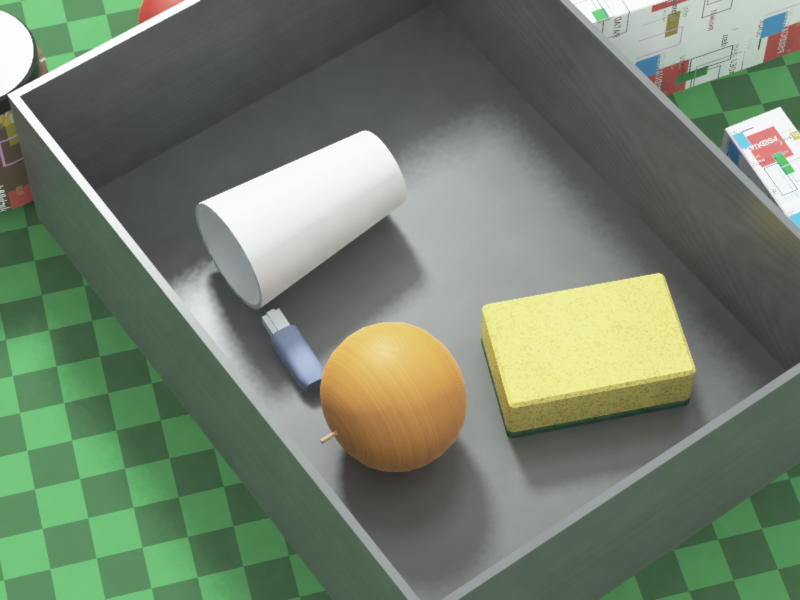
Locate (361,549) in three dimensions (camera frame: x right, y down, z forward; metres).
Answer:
(-0.019, 0.124, 1.085)

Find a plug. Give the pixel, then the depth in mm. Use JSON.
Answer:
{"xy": [293, 351], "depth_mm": 1260}

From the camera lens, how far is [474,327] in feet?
4.21

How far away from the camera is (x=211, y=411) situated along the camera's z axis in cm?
120.5

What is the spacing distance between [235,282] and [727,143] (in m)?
0.30

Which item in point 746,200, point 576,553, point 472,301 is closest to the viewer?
point 576,553

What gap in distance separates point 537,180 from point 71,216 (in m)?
0.29

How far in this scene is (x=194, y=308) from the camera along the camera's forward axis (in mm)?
1292

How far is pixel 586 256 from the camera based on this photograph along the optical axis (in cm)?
131.1

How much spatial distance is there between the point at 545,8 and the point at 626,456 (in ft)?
0.88

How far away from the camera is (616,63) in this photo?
1.25 m

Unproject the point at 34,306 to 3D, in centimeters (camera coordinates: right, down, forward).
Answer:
(-21.7, 0.4, 129.7)

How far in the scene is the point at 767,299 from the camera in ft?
4.07

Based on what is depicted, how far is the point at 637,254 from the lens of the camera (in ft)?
4.30

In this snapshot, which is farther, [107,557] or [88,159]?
[88,159]

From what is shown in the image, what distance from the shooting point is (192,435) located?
4.094 ft

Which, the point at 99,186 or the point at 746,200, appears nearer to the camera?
the point at 746,200

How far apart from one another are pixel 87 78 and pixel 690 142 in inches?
13.64

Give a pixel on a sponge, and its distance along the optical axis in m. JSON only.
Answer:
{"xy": [586, 355], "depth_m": 1.229}
